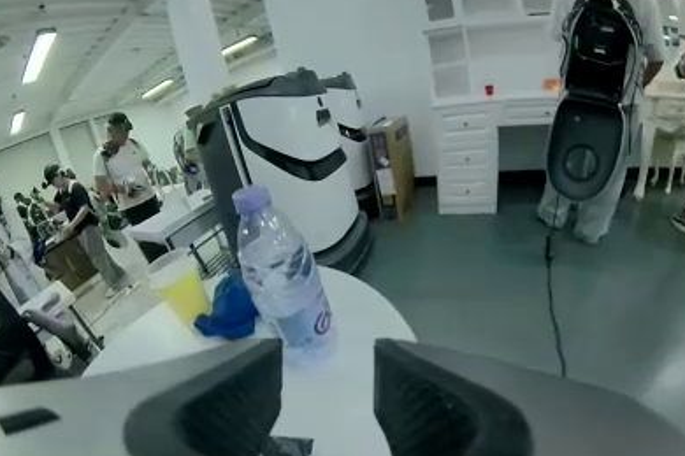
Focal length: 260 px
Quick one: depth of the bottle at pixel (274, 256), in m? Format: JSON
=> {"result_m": 0.21}
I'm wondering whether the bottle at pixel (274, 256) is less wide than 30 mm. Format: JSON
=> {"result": false}
